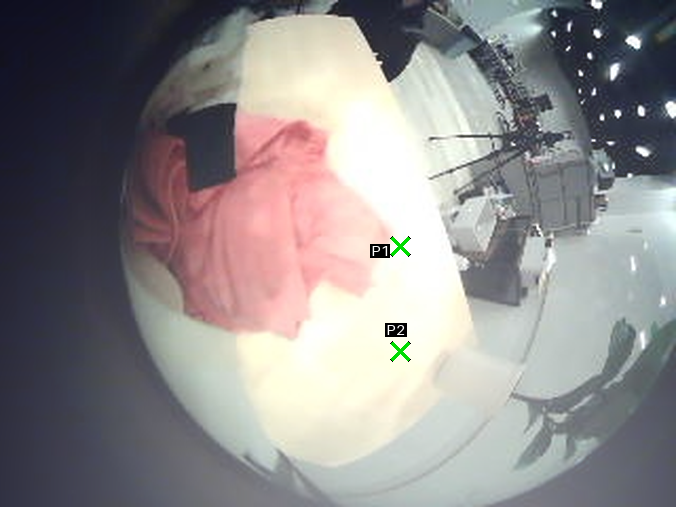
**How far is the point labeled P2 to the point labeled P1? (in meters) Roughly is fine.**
0.23 meters

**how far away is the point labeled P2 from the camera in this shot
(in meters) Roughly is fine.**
0.27 meters

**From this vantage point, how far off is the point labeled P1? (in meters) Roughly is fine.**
0.29 meters

